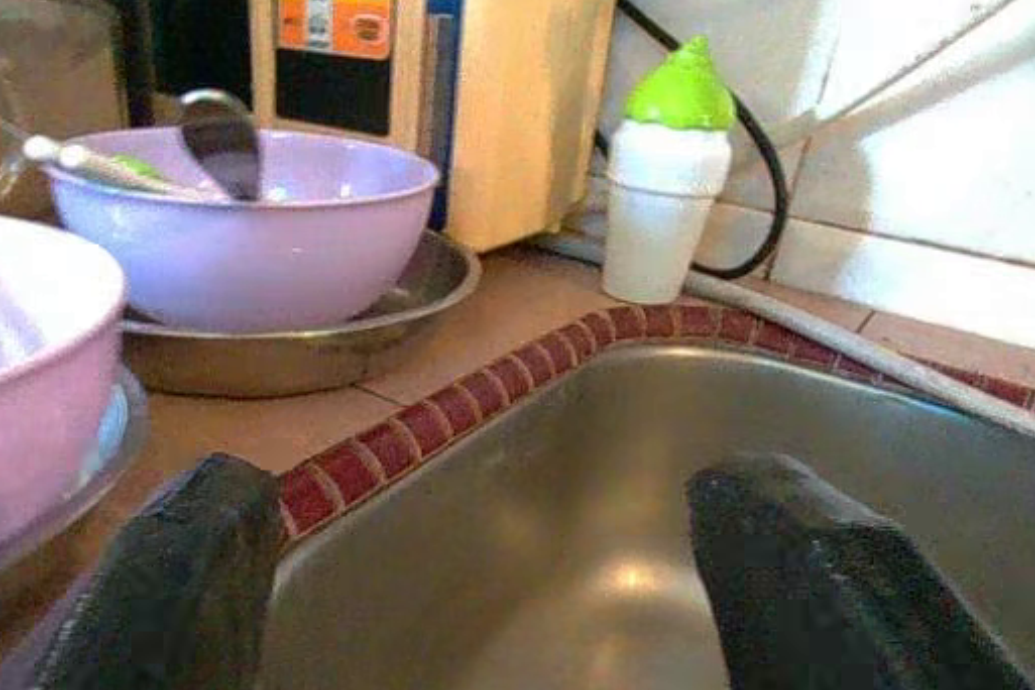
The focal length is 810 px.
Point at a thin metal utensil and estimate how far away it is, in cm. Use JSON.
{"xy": [216, 130], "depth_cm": 19.6}
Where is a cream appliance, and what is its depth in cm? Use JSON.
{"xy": [465, 59], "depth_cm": 32.8}
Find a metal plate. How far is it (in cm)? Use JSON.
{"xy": [182, 362], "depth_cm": 24.9}
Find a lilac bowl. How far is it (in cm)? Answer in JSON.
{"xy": [303, 257], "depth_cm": 25.5}
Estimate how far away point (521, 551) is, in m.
0.351
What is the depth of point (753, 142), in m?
0.417
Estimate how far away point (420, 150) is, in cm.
35.4
